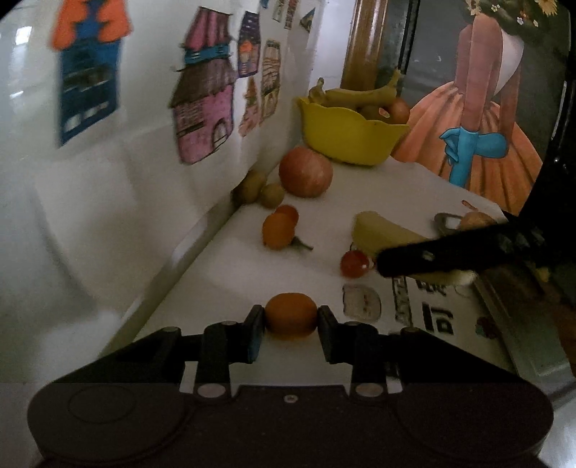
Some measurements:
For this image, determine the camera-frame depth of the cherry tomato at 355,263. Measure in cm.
The camera is 20.8 cm from the cherry tomato at 355,263.
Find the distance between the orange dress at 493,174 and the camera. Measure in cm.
The orange dress at 493,174 sits about 69.9 cm away.
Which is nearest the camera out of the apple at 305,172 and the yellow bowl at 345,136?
I'd say the apple.
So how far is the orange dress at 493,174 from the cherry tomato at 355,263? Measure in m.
I get 0.848 m.
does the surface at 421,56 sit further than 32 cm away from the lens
Yes
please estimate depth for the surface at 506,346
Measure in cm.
Looks like 16.1 cm.
